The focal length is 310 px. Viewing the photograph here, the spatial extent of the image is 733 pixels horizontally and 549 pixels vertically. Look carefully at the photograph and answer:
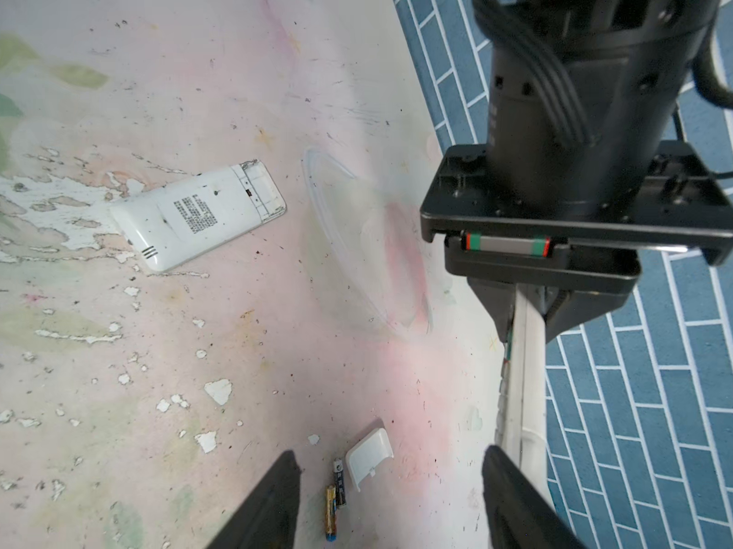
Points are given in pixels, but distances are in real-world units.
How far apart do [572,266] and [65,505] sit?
30.5 centimetres

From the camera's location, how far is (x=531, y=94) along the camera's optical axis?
94mm

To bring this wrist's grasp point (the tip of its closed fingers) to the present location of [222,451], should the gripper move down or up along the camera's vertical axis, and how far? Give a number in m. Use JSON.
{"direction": "down", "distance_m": 0.079}

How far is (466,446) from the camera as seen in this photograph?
1.466 feet

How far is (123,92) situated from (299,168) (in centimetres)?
15.0

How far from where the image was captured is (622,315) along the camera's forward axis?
1.479ft

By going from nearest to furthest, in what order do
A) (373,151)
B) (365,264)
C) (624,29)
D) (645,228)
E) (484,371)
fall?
(624,29) → (645,228) → (365,264) → (373,151) → (484,371)

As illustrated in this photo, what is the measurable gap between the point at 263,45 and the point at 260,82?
0.04 metres

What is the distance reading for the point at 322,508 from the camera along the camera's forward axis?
0.958 ft

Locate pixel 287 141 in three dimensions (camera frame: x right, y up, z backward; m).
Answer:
(-0.085, 0.135, -0.351)

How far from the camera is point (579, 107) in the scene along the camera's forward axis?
0.09 meters

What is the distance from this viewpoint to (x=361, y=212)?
0.40 meters

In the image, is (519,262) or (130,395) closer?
(519,262)

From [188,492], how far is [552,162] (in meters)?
0.30

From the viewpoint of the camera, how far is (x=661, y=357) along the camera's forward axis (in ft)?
1.41

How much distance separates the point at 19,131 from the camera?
221 millimetres

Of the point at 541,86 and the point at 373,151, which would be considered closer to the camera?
the point at 541,86

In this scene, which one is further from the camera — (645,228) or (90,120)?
(90,120)

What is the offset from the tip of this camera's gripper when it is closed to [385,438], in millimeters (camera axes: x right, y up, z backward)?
(16, -119, -249)

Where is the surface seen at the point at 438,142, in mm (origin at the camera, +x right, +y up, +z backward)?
(140, 234, -595)

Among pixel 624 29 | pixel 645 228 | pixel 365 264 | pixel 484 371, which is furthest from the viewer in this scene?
pixel 484 371

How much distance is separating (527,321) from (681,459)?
57.5 cm

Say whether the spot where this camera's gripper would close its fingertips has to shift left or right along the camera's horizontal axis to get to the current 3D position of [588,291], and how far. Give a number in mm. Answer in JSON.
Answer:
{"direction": "right", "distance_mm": 83}

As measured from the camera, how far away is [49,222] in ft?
0.72

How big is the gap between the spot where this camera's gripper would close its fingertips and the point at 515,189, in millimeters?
100

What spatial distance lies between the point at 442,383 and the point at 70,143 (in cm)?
44.2

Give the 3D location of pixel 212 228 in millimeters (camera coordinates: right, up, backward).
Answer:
(-126, 34, -266)
